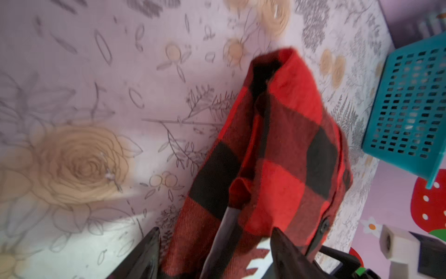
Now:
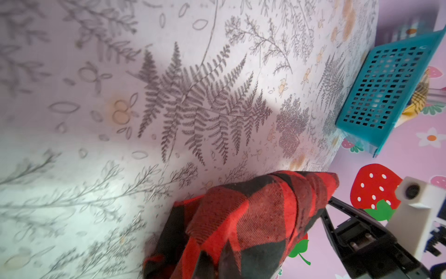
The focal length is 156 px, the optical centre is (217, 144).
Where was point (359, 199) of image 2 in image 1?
[425, 216]
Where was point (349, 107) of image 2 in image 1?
[375, 130]
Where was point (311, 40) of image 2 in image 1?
hidden
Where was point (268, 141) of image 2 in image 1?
hidden
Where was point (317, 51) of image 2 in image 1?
hidden
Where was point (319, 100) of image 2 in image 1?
hidden
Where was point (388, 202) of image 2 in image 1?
out of view
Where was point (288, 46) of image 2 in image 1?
hidden
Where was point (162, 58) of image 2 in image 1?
out of view
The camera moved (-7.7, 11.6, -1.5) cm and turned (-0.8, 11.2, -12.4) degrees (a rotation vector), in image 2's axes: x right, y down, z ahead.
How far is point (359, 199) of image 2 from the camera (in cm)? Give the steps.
In image 1: (425, 216)
Lens distortion: small, but non-square pixels can throw off triangulation
Estimated depth ~ 57.1 cm
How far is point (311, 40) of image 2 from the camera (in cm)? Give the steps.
In image 1: hidden, so can't triangulate
Estimated depth ~ 19.2 cm
